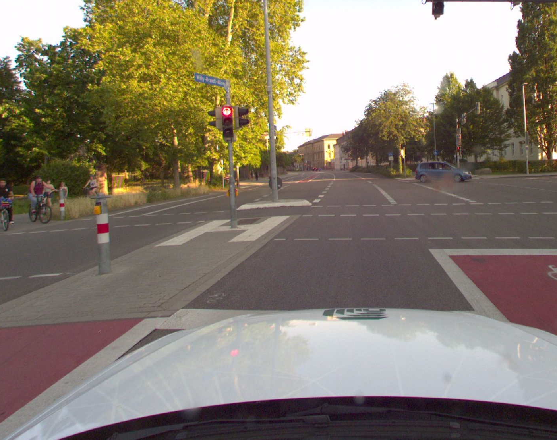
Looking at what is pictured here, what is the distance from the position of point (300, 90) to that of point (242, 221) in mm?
33193

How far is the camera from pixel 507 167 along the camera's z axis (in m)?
38.1

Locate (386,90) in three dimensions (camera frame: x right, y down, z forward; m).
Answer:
(14.44, -16.93, 47.97)

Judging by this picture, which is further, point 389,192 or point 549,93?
point 549,93

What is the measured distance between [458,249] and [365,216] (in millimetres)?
5003

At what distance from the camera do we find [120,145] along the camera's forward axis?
55.4 metres

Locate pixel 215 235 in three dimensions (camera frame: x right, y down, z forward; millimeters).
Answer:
(-1378, 320, 9688)

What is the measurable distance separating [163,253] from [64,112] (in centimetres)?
4615

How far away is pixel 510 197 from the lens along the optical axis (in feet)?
49.6

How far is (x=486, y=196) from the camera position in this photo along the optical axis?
53.2ft

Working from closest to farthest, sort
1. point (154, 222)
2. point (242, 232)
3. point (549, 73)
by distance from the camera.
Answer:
point (242, 232)
point (154, 222)
point (549, 73)

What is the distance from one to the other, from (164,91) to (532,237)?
2318cm

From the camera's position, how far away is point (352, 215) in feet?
39.3

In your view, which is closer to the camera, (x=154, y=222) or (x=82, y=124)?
(x=154, y=222)

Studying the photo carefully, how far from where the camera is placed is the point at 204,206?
19.1m

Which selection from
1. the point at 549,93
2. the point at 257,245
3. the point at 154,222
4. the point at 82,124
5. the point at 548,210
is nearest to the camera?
the point at 257,245

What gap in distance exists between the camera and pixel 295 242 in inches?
315

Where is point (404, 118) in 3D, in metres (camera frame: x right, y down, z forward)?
(14.38, -11.21, 40.85)

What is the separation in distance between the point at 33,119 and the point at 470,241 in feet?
162

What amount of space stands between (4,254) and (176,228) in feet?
12.0

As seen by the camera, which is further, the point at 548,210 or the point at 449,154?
the point at 449,154

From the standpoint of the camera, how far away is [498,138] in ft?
127

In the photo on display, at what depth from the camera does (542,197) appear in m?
15.0
